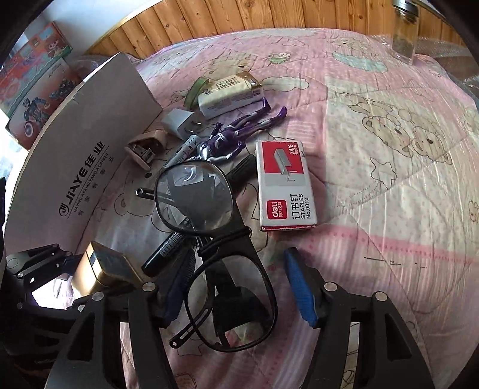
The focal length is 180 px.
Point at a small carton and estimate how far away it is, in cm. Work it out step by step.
Location: (286, 201)
Edge pixels: (258, 186), (310, 183)
Size in pixels = sqrt((310 - 258)^2 + (186 - 183)^2) = 52 px
Real size ≈ 3.7 cm
Distance from the camera = focal length * real size / size in pixels = 180 * 3.7 / 52 = 12.8 cm
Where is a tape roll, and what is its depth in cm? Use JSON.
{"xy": [190, 103], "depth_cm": 19.6}
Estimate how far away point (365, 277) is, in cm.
9.8
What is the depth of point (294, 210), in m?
0.12
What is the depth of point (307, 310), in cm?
6.9
